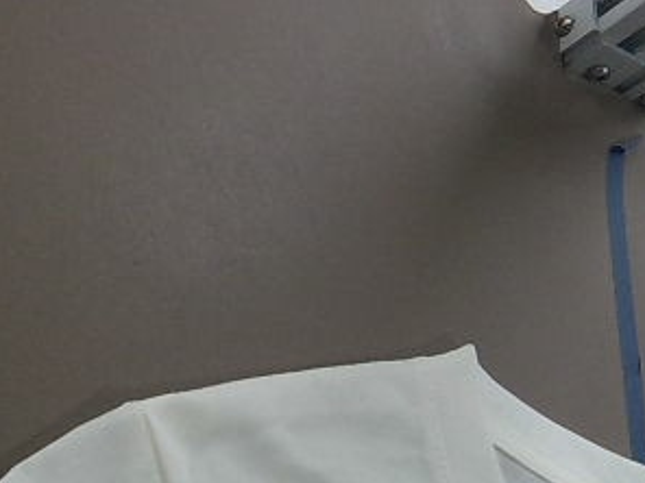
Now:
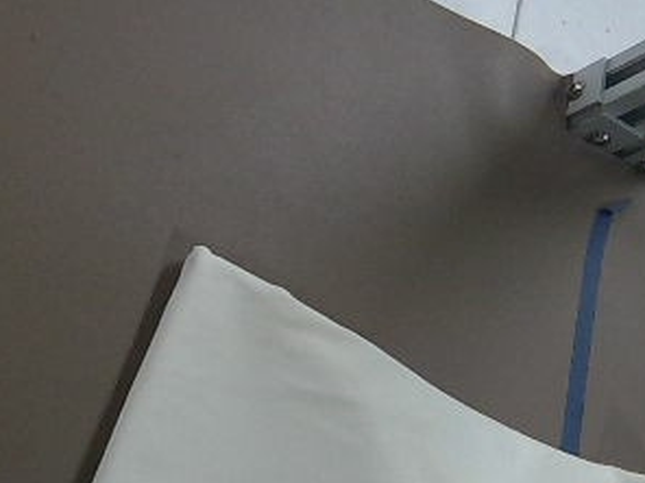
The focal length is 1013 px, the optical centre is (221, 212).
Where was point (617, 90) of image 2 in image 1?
[611, 16]
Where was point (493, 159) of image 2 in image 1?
[495, 104]
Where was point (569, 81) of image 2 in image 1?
[555, 18]
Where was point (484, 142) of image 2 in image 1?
[482, 87]
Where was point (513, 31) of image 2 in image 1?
hidden
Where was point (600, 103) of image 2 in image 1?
[597, 31]
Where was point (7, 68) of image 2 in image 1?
out of view
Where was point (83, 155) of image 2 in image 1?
[55, 124]
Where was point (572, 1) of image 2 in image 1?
out of view
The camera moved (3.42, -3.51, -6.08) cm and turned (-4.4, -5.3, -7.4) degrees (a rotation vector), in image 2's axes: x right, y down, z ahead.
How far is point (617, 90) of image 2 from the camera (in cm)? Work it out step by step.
Same point in image 1: (611, 16)
Lens distortion: small
With the camera's turn undone = (611, 16) rotated by (4.4, 5.3, 7.4) degrees = (759, -14)
Disparity in x = 759 - 617 = 142 px
Pixels from centre = 759 - 221 = 538 px
Depth = (focal length × move right - pixels from centre × move ahead) / disparity = (1013 × 3.42 - 538 × (-6.08)) / 142 = (3464.46 - (-3271.04)) / 142 = 6735.5 / 142 = 47.4 cm
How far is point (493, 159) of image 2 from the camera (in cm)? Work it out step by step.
Same point in image 1: (495, 104)
Lens distortion: small
With the camera's turn undone = (495, 104) rotated by (4.4, 5.3, 7.4) degrees = (619, 64)
Disparity in x = 619 - 493 = 126 px
Pixels from centre = 619 - 221 = 398 px
Depth = (focal length × move right - pixels from centre × move ahead) / disparity = (1013 × 3.42 - 398 × (-6.08)) / 126 = (3464.46 - (-2419.84)) / 126 = 5884.3 / 126 = 46.7 cm
